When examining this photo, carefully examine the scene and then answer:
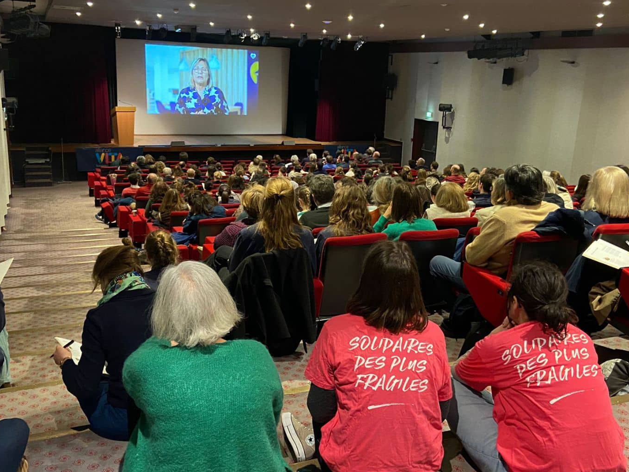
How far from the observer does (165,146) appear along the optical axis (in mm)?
17026

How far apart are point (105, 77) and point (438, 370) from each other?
710 inches

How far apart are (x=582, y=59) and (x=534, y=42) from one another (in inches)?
63.1

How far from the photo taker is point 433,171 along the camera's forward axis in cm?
1252

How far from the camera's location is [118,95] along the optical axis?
60.5ft

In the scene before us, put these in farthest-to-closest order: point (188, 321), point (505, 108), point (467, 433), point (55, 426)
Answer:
point (505, 108) → point (55, 426) → point (467, 433) → point (188, 321)

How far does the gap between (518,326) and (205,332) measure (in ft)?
3.52

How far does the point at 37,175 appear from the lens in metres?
15.8

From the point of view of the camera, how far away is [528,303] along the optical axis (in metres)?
2.00

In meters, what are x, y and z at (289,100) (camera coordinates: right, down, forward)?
(-0.94, -4.97, 21.17)

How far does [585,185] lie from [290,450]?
5.52 m

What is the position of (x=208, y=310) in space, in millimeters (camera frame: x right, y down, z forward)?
(-320, 225, 1745)

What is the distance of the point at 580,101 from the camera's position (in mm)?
13237

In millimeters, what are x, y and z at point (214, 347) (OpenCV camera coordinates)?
(-299, 333, 1727)

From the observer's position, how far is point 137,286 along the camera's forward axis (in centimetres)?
237

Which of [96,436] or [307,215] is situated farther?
[307,215]

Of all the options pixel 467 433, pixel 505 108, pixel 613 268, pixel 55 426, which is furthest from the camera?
pixel 505 108

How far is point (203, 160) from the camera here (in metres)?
18.0

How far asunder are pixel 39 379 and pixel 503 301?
9.10 ft

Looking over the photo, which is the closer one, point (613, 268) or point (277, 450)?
point (277, 450)

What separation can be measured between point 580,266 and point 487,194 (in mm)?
3534

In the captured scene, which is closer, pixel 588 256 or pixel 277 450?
pixel 277 450

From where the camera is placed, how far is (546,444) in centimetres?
191
